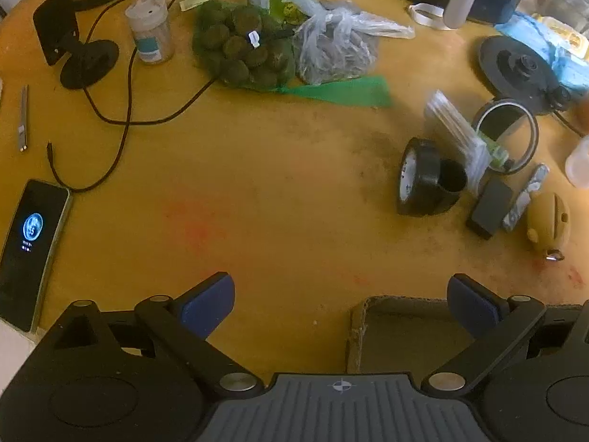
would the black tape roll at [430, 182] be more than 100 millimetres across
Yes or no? no
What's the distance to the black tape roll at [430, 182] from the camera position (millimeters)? 291
